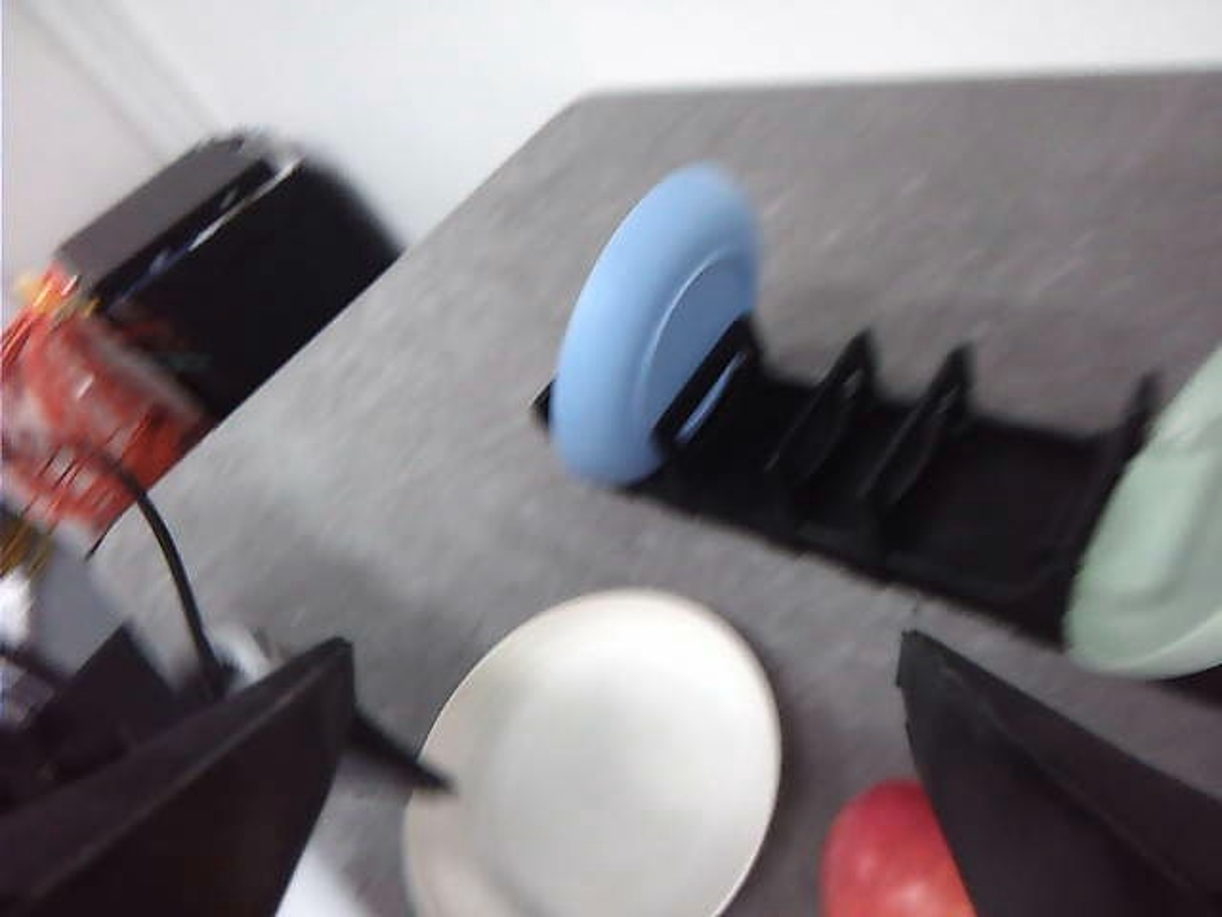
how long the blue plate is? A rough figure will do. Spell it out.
eighteen centimetres
